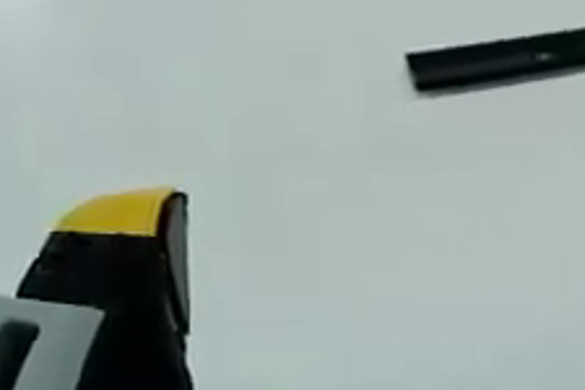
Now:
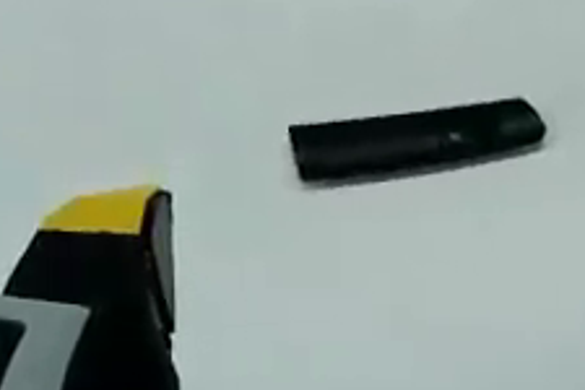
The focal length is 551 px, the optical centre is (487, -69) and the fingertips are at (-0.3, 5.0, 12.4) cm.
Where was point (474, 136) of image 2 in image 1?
[560, 55]
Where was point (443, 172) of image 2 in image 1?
[534, 83]
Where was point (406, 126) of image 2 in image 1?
[501, 50]
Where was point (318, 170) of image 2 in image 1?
[430, 83]
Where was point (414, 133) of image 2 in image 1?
[508, 55]
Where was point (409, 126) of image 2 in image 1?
[504, 50]
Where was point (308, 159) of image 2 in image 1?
[421, 77]
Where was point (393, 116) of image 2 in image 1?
[490, 44]
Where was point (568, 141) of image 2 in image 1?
out of view
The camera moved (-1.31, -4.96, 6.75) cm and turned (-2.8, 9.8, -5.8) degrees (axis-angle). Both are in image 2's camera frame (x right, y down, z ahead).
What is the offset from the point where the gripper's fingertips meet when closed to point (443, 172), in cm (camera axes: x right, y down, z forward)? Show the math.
Same point in image 1: (534, 83)
Lens distortion: too large to triangulate
Estimated depth ≈ 28.3 cm
Right of the camera ≈ -2.4 cm
Down from the camera ≈ 13.3 cm
From the fingertips = (right, down, depth) - fingertips = (-2.4, 13.3, 28.3) - (-0.3, 5.0, 12.4) = (-2.1, 8.3, 15.9) cm
Would closing now pinch that exact spot? no
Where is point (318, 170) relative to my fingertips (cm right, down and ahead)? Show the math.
Same point in image 1: (430, 83)
Lens distortion: too large to triangulate
Estimated depth ≈ 25.6 cm
Right of the camera ≈ -8.7 cm
Down from the camera ≈ 12.3 cm
From the fingertips = (right, down, depth) - fingertips = (-8.7, 12.3, 25.6) - (-0.3, 5.0, 12.4) = (-8.4, 7.3, 13.2) cm
Would closing now pinch that exact spot? no
